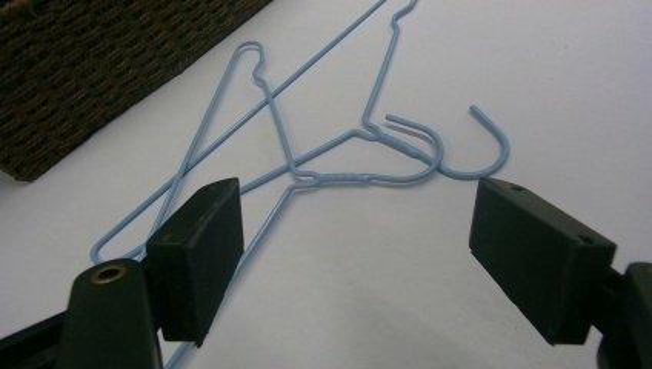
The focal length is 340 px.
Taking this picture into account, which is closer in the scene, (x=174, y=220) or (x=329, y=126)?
(x=174, y=220)

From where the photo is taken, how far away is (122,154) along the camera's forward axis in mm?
315

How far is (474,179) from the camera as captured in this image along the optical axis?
7.93 inches

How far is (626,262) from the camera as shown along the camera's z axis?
0.15 m

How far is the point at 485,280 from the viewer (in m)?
0.17

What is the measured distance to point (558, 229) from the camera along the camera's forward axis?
2.74 inches

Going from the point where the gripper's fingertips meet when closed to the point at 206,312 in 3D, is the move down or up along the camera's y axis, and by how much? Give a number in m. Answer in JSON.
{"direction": "down", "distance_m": 0.022}

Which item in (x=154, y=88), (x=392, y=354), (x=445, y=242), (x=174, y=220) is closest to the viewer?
(x=174, y=220)

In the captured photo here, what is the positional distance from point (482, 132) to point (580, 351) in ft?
0.44

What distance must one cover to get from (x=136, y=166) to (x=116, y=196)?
31 millimetres

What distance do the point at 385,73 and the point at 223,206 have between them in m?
0.23

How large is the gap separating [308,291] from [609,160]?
185 millimetres

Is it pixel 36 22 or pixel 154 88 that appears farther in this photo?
pixel 154 88

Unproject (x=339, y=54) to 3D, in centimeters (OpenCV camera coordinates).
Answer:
(1.3, -12.3, 31.8)

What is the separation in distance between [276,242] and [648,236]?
0.635 ft

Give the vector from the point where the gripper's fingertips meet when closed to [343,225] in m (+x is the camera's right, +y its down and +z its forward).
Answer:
(0.002, 0.019, 0.094)

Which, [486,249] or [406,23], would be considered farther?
[406,23]

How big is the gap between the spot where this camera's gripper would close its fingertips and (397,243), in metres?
0.09

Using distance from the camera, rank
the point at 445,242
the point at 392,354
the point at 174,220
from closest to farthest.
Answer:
the point at 174,220
the point at 392,354
the point at 445,242

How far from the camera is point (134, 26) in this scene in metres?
0.33

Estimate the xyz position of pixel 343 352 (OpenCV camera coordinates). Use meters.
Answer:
(0.009, 0.083, 0.164)

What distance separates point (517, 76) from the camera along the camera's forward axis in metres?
0.24

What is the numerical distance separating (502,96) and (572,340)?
20.3cm

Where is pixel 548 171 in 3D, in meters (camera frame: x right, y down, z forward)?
(0.129, -0.007, 0.192)

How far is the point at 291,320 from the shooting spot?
18.0 centimetres

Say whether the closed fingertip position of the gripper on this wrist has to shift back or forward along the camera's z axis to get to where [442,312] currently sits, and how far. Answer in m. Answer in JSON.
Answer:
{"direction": "forward", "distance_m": 0.051}

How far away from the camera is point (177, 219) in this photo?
0.252ft
